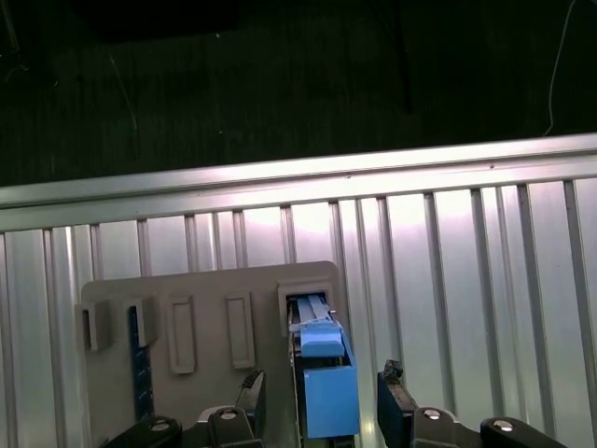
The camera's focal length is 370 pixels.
The camera is separated from the spot at (x=422, y=24) by 1149 millimetres.
Along the camera's viewing axis, the spot at (x=529, y=223) is 305 millimetres out.
From where the picture was taken, the spot at (x=406, y=67) is about 1140 millimetres away.
Taking depth into account, the spot at (x=580, y=403) and the spot at (x=366, y=25) are 1154 millimetres apart.
From the viewpoint of this photo, the spot at (x=580, y=403) is 297 millimetres away.
The distance between the lens and the spot at (x=338, y=231) is 305 millimetres.
The spot at (x=366, y=25) sits 1149 millimetres from the camera.
